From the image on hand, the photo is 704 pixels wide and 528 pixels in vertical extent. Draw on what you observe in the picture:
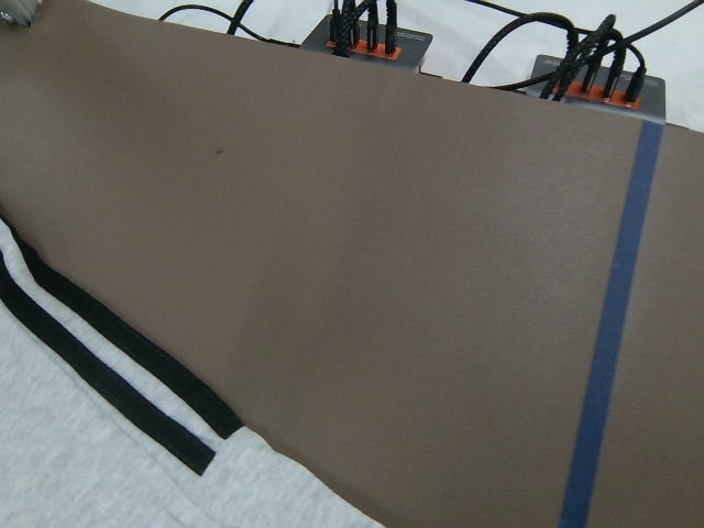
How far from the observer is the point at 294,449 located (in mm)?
225

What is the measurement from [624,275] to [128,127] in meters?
0.278

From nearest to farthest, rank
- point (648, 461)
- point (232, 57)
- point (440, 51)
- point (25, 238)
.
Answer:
point (648, 461) → point (25, 238) → point (232, 57) → point (440, 51)

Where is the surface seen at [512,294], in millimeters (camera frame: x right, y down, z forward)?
(75, 15, 240)

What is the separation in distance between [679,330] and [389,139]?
6.56 inches

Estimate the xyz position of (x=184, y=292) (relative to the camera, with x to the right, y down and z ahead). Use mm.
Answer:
(-85, 15, 256)

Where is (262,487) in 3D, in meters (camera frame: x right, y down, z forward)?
(-0.039, 0.096, 0.216)

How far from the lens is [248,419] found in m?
0.231

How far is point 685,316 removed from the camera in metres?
0.228

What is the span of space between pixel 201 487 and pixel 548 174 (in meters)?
0.222

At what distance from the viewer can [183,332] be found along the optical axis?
0.817ft

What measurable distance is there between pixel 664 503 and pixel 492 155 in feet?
0.569

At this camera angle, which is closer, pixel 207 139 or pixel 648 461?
pixel 648 461

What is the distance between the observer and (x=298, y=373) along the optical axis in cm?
23.7

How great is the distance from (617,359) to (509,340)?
1.83 inches

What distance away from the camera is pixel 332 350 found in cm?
23.9

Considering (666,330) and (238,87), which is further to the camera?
(238,87)

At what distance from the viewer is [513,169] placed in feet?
0.862

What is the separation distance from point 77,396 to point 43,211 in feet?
0.363

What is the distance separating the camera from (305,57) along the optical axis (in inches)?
11.89

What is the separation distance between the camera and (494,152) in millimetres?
268

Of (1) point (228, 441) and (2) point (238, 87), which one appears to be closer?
(1) point (228, 441)

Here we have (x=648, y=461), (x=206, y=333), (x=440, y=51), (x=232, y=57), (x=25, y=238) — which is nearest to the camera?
(x=648, y=461)
